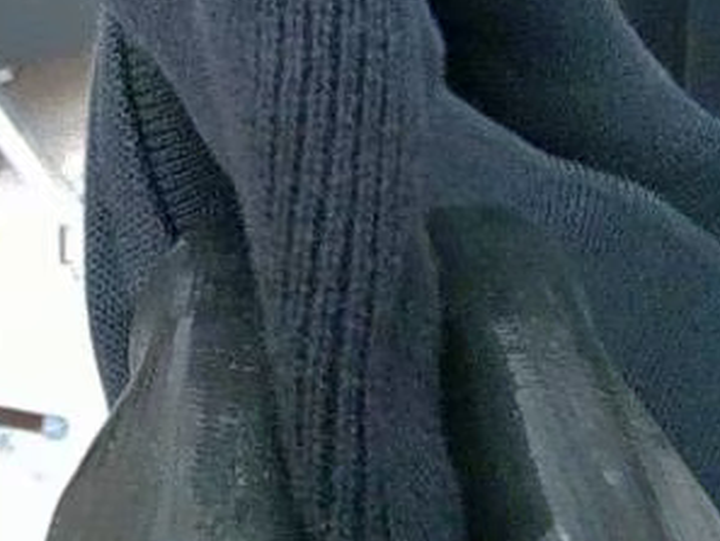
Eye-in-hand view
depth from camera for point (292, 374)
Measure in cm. 6.2 centimeters
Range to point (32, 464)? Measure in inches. 40.9 inches
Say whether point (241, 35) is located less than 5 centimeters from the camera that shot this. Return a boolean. False
